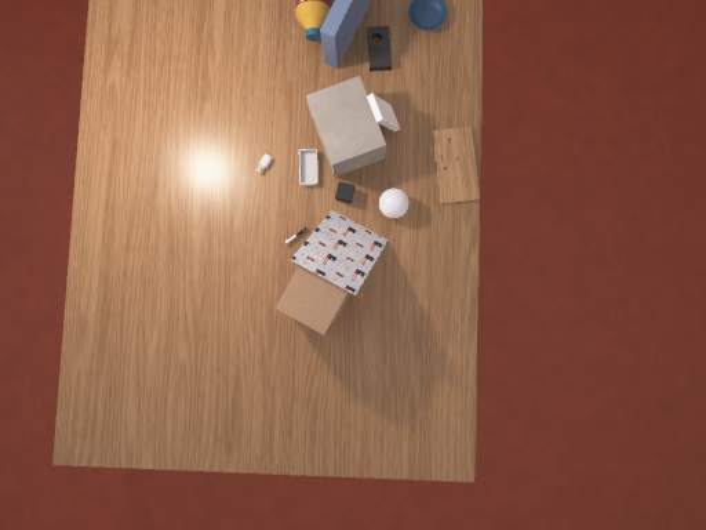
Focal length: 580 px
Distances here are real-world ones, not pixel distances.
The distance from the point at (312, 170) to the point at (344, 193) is 0.088 m.
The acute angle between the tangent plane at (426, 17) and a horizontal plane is 1°.
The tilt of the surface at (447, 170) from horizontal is 0°.
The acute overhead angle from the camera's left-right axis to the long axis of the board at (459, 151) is 84°.
